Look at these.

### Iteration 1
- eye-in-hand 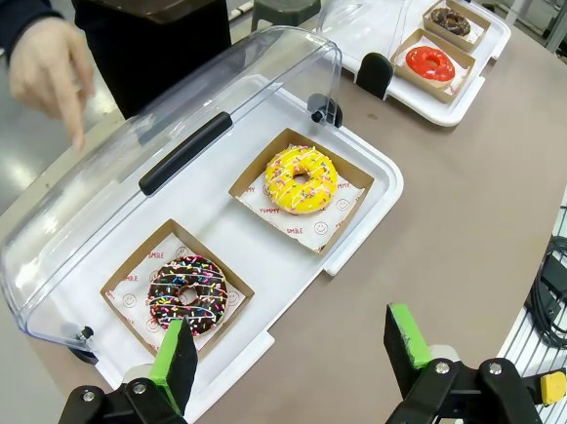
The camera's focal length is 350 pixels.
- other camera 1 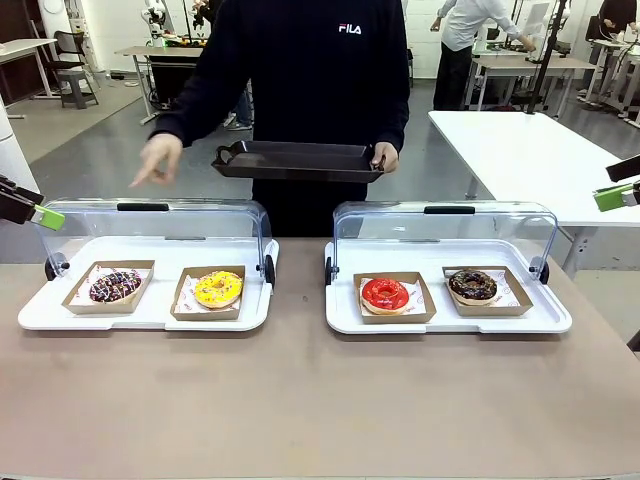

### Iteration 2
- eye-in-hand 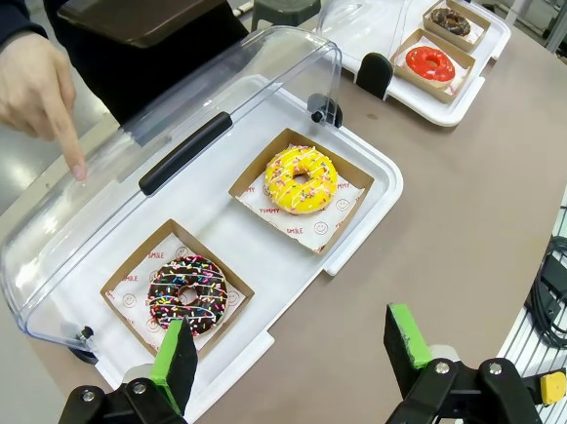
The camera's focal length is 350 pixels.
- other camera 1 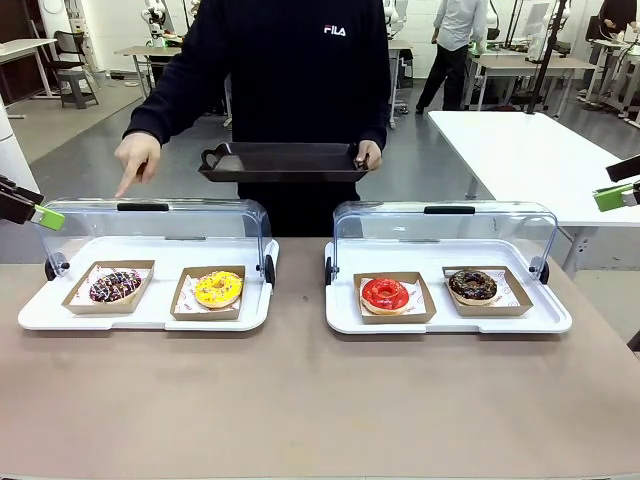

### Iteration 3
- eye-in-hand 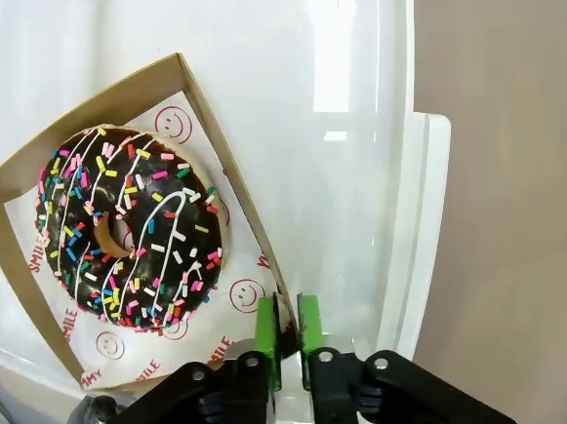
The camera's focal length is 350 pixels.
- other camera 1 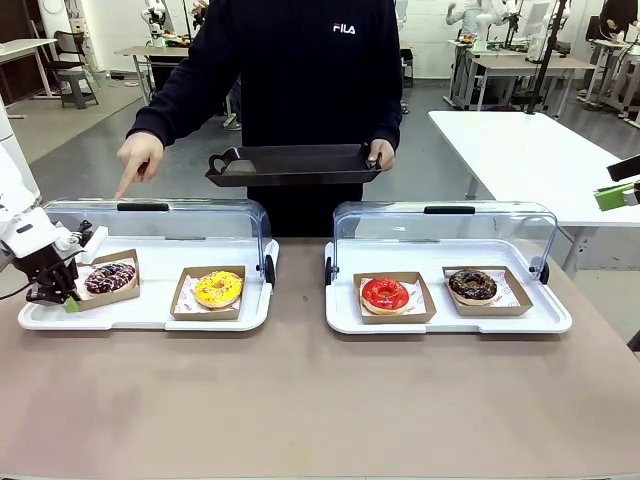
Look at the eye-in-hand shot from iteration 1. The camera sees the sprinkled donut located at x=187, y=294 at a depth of 39.9 cm.
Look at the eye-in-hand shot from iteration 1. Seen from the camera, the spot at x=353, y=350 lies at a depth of 39.2 cm.
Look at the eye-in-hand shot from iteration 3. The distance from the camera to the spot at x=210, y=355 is 16.4 cm.
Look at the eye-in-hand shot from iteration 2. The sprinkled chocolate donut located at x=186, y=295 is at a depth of 40.0 cm.
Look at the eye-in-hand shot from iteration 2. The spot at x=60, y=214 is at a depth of 26.4 cm.
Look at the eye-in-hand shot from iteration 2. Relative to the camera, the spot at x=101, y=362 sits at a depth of 35.6 cm.
